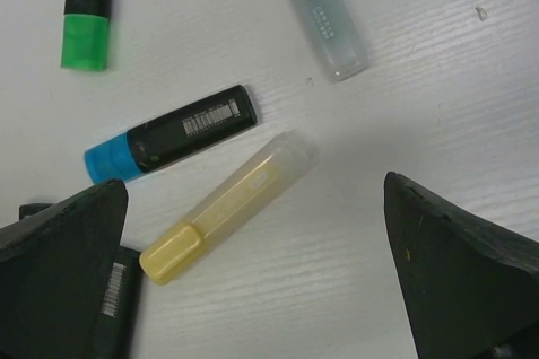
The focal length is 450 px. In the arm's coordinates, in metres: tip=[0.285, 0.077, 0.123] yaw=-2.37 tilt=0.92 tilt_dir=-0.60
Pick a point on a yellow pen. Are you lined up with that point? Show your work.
Yellow pen: pixel (285, 159)
Spot straight below the gripper: (305, 167)
Offset right in the picture ~ -0.011 m
Offset up in the picture ~ 0.005 m
Picture right, in the arm's axes = (cos(yaw), sin(yaw)) = (cos(-2.37), sin(-2.37)) = (-0.717, -0.697)
Picture up, in the arm's axes = (-sin(yaw), cos(yaw)) = (0.697, -0.717)
Move = offset right * picture right + offset up * picture up = -0.011 * (-0.717, -0.697) + 0.005 * (0.697, -0.717) = (0.011, 0.004) m
Goal = tip + move = (0.285, 0.077) + (0.011, 0.004) = (0.296, 0.081) m
Length of the move = sqrt(0.011**2 + 0.004**2) = 0.012 m
Lined up (within 0.02 m)? 0.012 < 0.02, so yes
